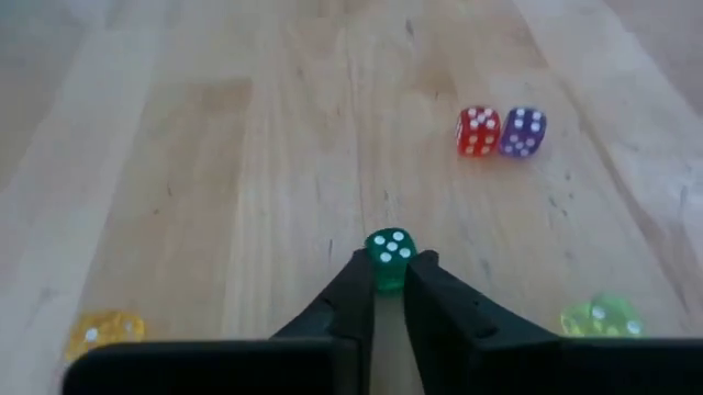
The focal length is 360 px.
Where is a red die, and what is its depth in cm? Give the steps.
Pixel: (479, 120)
Edges: (478, 106), (478, 156)
Apparent span = 156 - 106 = 50 px
Physical span ~ 1.8 cm
Depth = focal length * physical span / apparent span = 360 * 1.8 / 50 = 13.0 cm
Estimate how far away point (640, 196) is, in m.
0.12
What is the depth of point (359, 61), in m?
0.17
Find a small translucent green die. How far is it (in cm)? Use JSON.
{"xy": [604, 317], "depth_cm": 9.2}
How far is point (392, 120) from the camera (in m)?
0.15
